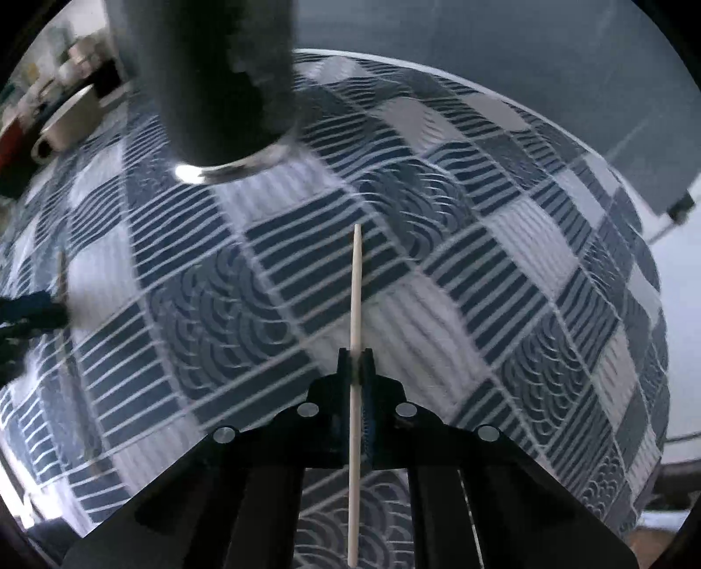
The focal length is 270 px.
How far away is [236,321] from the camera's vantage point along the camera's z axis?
135 mm

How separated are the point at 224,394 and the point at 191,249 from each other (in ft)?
0.296

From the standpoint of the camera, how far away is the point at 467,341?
14.1 centimetres

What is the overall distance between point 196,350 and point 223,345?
1.7cm

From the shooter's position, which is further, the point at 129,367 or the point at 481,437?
the point at 129,367

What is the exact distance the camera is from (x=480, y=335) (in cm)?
14.3

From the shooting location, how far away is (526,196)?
0.194 m

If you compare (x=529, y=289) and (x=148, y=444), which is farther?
(x=529, y=289)

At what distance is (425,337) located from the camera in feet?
0.459

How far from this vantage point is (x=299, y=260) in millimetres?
150

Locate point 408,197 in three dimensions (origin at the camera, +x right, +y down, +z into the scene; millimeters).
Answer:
(41, -65, 174)

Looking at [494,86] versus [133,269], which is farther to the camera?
[494,86]

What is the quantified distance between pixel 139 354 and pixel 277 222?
119 mm

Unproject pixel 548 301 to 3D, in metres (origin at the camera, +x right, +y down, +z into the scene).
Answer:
(0.144, 0.007, 0.157)

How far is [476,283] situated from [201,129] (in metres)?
0.202

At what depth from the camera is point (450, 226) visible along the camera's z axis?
6.66 inches

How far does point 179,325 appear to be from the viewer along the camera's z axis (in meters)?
0.130
